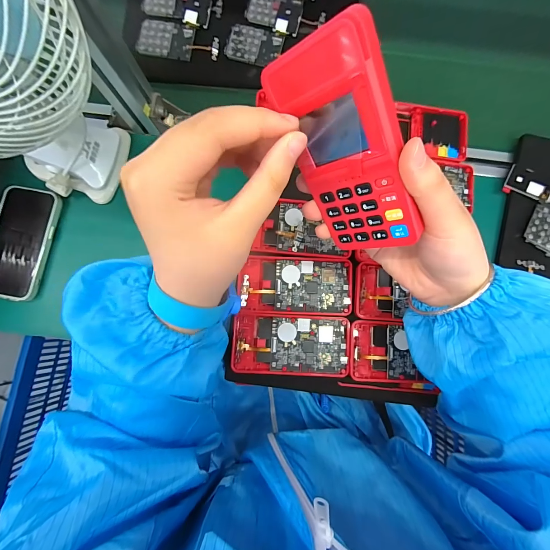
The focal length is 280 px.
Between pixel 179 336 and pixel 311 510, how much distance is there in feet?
0.480

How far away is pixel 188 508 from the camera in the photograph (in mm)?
231

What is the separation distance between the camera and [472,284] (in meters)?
0.188

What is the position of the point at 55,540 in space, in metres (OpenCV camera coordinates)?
(-0.119, 0.146, 0.158)

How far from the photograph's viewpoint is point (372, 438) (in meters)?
0.374

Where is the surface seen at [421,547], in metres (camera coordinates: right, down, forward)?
(0.102, 0.188, 0.180)

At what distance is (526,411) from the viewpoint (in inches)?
7.55

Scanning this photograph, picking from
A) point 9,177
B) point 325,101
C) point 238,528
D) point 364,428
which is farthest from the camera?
point 9,177

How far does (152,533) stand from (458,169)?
43.7cm

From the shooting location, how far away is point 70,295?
18.7 centimetres

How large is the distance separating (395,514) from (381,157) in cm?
25.6

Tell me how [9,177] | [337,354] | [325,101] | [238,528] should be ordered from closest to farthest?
[325,101] < [238,528] < [337,354] < [9,177]

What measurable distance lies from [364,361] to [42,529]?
0.862ft

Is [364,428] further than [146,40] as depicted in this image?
No

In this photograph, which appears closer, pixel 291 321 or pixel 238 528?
pixel 238 528

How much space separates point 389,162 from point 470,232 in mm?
75

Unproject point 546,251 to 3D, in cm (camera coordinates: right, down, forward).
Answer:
(35.9, -3.0, 35.1)

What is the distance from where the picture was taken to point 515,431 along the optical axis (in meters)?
0.197

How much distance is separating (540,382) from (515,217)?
0.268 metres

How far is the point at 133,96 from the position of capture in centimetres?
36.4

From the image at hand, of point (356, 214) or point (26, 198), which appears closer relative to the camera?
point (356, 214)

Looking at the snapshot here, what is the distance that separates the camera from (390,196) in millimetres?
160

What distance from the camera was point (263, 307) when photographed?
306 millimetres
